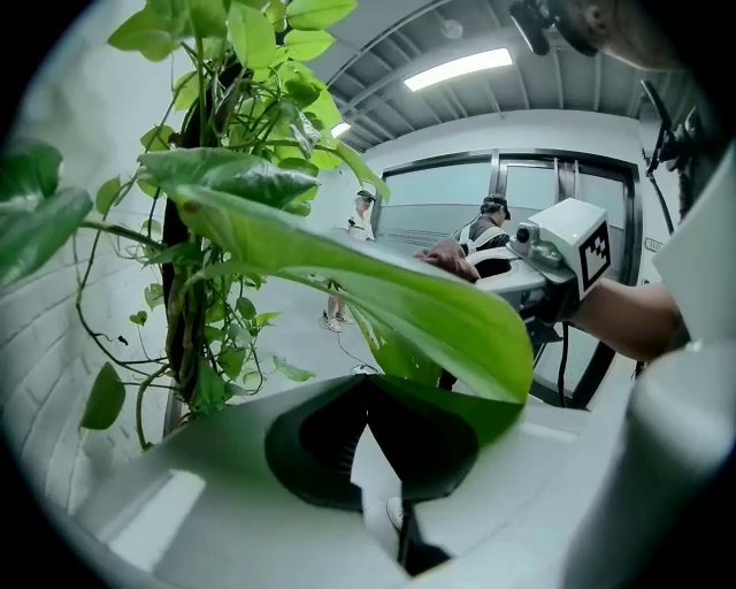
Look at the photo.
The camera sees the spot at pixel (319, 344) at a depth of 171.6 cm.
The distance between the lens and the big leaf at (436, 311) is 9.2 cm.
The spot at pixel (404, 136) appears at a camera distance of 267.9 cm.
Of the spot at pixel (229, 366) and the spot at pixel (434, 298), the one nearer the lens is the spot at pixel (434, 298).
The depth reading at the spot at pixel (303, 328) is 193.7 cm.
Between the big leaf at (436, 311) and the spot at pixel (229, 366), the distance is 43.5 cm.
